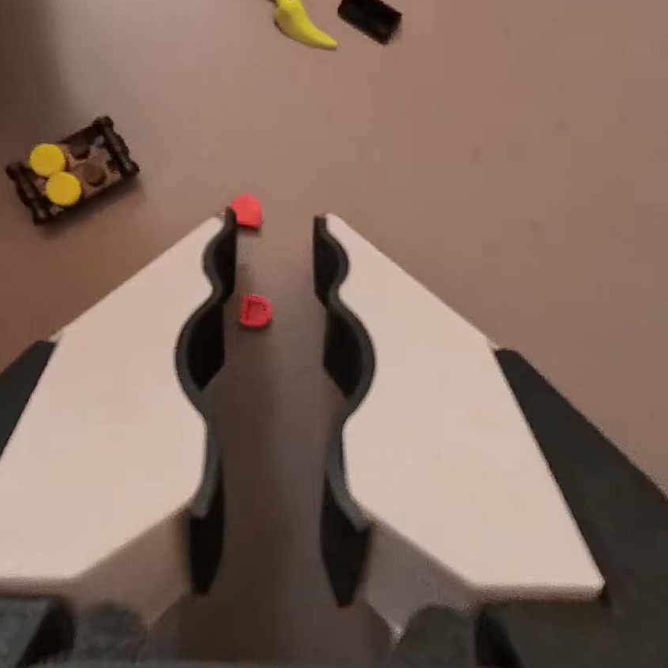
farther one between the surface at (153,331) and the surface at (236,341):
surface at (236,341)
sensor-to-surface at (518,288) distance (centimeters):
17
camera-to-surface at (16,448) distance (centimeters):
8
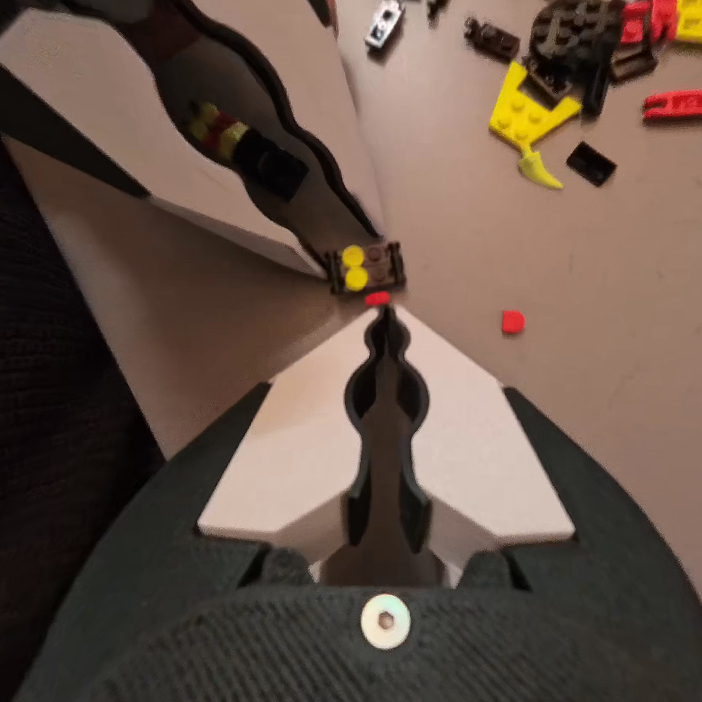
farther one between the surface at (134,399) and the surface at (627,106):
surface at (134,399)
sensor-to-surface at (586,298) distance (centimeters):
14
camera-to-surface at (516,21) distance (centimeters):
15
